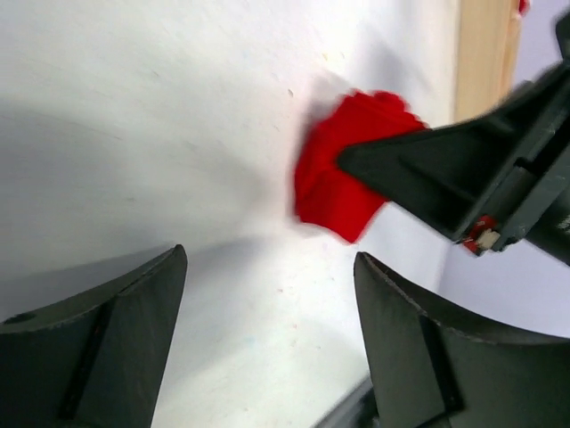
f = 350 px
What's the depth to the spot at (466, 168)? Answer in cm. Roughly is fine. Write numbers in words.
Nineteen centimetres.

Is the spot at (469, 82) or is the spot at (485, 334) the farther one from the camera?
The spot at (469, 82).

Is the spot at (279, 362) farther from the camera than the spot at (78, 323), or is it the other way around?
The spot at (279, 362).

